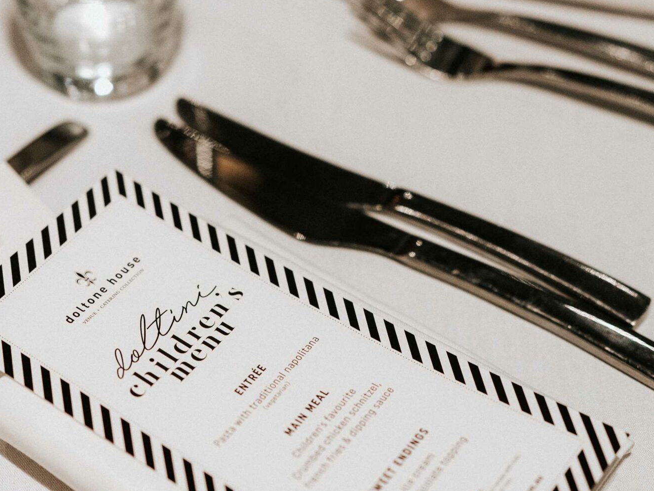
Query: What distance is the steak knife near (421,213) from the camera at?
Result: 47.6cm.
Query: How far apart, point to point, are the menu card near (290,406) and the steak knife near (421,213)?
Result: 10.7cm.
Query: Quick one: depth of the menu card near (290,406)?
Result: 39.8cm.
